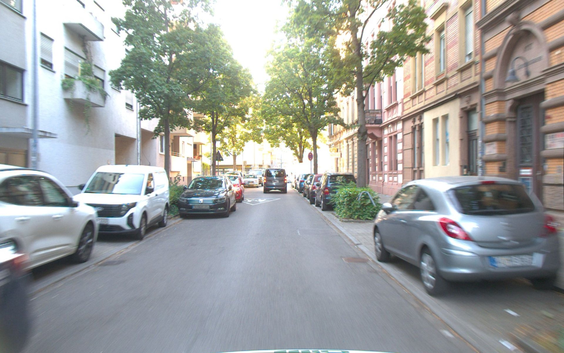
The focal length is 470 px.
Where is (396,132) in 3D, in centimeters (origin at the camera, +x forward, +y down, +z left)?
(2627, -218, -609)

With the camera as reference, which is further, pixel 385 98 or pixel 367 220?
pixel 385 98

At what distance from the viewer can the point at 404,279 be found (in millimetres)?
7305

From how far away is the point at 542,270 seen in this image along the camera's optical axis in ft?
18.7

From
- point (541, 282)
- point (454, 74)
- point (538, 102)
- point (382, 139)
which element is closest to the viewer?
point (541, 282)

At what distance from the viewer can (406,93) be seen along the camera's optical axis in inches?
965

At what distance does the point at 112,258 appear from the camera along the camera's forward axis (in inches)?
380

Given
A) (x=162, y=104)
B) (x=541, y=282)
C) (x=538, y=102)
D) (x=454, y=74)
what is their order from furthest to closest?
1. (x=162, y=104)
2. (x=454, y=74)
3. (x=538, y=102)
4. (x=541, y=282)

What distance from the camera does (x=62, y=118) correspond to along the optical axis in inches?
714

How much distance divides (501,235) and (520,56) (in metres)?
9.62

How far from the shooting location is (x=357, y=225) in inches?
576

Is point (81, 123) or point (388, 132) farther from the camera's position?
point (388, 132)

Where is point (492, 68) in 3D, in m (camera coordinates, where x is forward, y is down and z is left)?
(14.78, -3.13, -6.40)

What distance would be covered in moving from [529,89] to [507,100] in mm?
1229

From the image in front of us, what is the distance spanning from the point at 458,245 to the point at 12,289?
4.73 metres

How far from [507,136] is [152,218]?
10598mm

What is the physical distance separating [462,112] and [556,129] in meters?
5.96

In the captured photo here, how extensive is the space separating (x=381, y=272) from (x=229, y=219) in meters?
9.90

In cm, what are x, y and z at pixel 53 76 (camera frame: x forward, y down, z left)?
(1759, -343, 864)

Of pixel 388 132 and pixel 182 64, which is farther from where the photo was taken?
pixel 388 132

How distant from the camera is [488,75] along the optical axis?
1482 centimetres

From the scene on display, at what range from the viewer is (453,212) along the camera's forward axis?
5.98 m

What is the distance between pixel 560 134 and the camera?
11186mm
